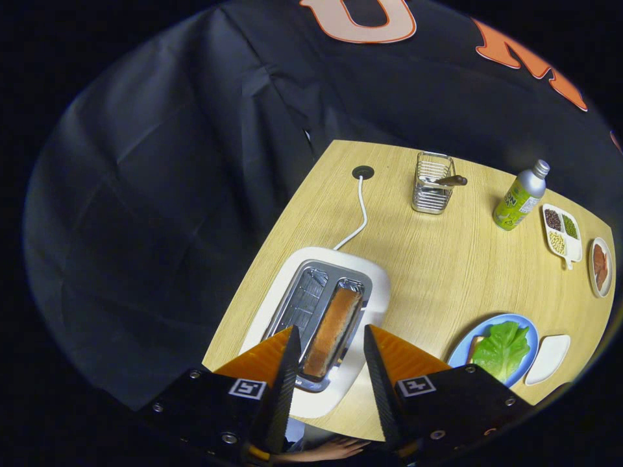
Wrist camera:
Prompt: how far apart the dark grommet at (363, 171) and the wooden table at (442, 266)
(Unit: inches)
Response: distance from the dark grommet at (363, 171) to the wooden table at (442, 266) is roughly 12.8 inches

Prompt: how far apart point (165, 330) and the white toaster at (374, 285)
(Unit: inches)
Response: distance from point (165, 330) to the white toaster at (374, 285) is roughly 30.8 inches

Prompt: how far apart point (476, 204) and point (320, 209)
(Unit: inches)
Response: distance from point (476, 204) to point (320, 209) is roughly 14.2 inches

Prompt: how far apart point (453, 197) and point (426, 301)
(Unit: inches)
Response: distance from point (453, 197) to point (426, 301) is roughly 10.7 inches

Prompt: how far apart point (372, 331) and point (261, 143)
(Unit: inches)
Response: distance from point (372, 331) to point (261, 143) is roughly 32.0 inches

